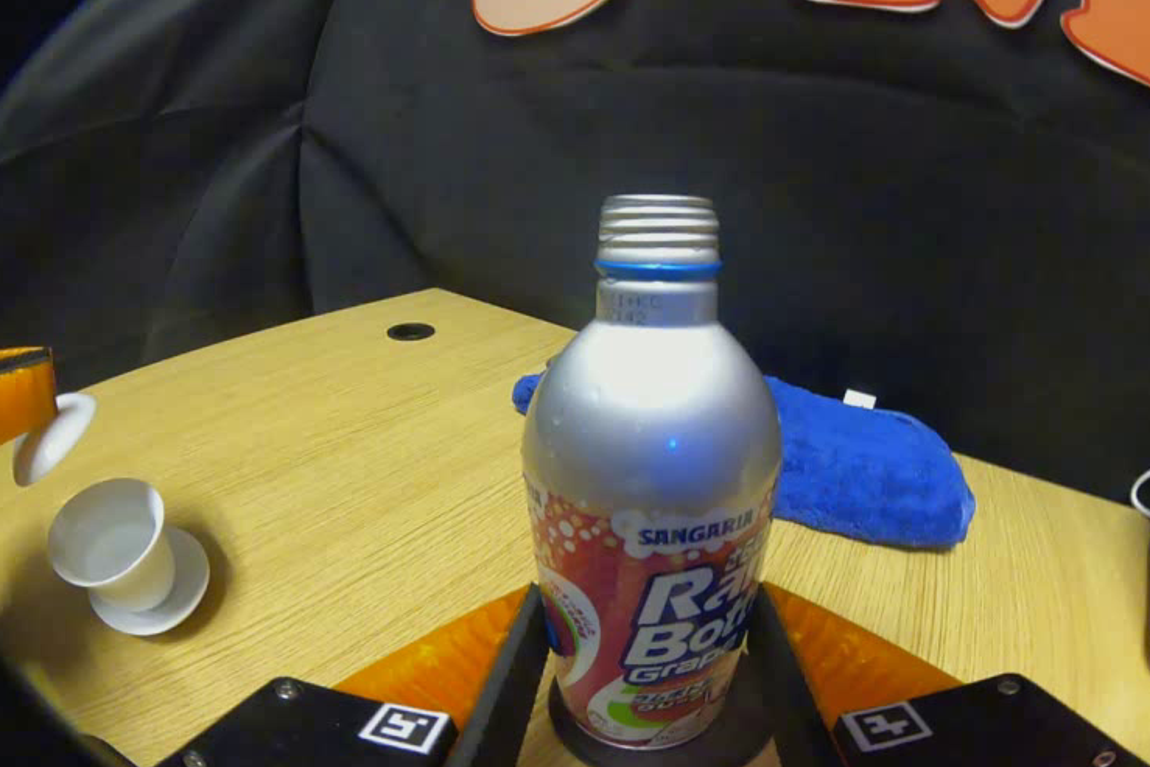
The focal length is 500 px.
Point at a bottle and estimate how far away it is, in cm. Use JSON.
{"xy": [648, 442], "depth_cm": 8.5}
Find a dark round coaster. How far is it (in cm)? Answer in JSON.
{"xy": [718, 753], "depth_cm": 12.2}
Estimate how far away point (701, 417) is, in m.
0.087
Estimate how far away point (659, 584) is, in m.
0.091
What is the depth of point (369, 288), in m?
0.578
